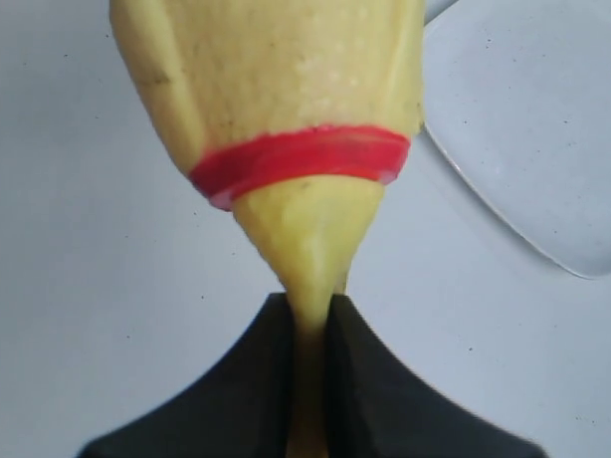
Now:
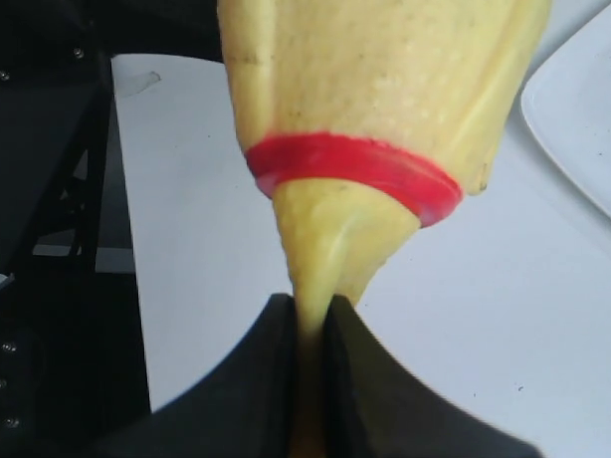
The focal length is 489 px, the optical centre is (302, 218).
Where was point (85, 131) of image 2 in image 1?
out of view
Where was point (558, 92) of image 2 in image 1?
[435, 55]
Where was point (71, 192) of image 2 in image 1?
out of view
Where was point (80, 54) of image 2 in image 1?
out of view
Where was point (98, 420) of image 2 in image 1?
out of view
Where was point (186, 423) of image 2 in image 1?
on the gripper
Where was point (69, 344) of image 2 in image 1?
out of view
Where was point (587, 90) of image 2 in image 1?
[460, 57]
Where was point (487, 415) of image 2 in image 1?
hidden
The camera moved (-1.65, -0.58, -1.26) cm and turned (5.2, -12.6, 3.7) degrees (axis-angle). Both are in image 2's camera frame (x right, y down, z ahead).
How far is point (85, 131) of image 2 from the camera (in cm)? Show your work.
In image 1: out of view, so can't triangulate
Depth by eye ~ 45.5 cm
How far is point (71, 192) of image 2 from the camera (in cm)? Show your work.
In image 1: out of view, so can't triangulate
Depth by eye ~ 50.2 cm
